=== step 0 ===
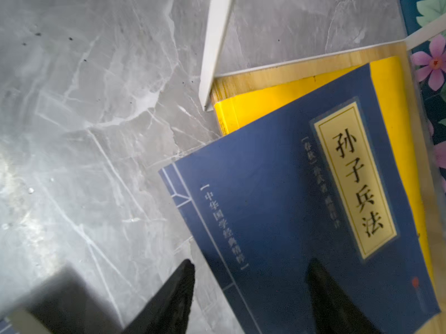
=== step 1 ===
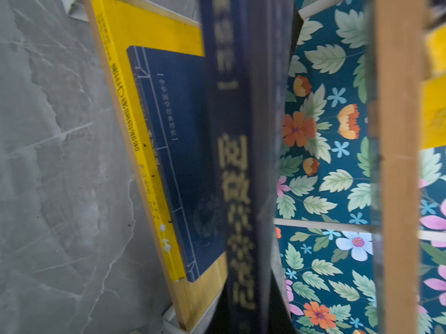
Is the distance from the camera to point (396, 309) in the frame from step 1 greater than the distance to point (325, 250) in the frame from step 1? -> no
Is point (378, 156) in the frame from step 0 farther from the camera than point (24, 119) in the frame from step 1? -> no
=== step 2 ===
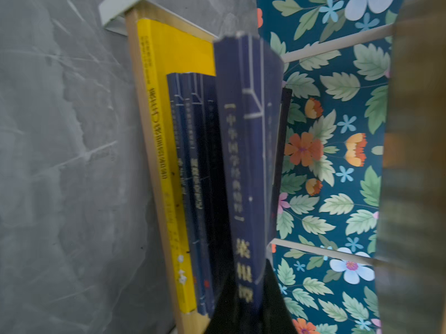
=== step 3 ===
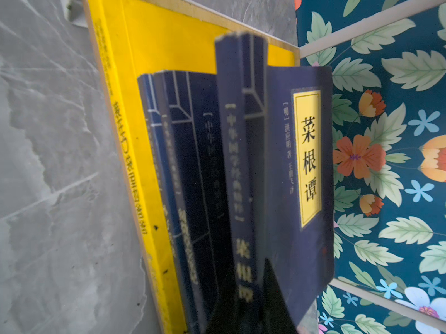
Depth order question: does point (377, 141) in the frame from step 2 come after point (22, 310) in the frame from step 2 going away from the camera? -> yes
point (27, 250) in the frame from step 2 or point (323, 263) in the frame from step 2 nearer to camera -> point (27, 250) in the frame from step 2
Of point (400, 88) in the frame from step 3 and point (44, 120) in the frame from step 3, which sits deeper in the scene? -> point (400, 88) in the frame from step 3
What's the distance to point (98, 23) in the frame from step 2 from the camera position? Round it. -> 14 centimeters
